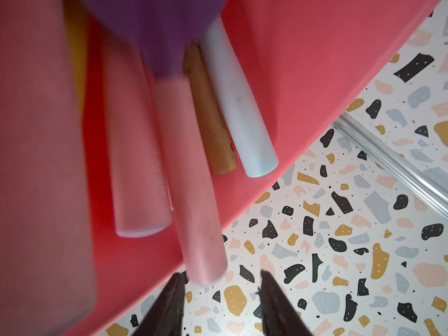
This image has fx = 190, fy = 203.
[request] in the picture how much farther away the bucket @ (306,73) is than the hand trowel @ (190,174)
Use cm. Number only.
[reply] 4.6
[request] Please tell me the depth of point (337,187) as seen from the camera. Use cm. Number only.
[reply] 47.7
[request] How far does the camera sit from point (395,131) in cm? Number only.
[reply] 41.8
